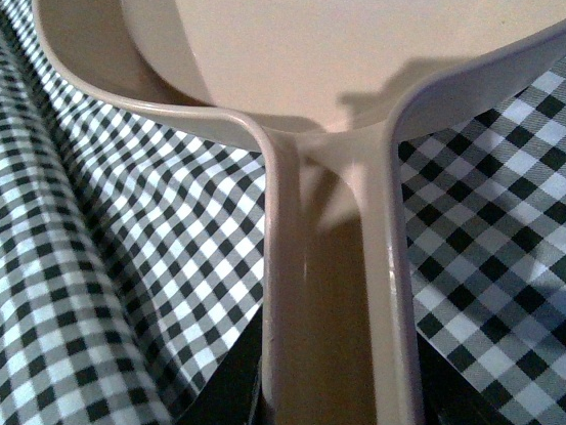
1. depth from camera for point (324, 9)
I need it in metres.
0.182 metres
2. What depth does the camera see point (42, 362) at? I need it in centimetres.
21.9 centimetres
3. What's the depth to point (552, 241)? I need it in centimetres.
18.6 centimetres
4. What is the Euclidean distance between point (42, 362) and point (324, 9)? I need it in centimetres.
22.9 centimetres
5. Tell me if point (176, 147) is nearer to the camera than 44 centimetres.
yes
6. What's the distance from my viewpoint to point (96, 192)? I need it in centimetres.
35.5 centimetres
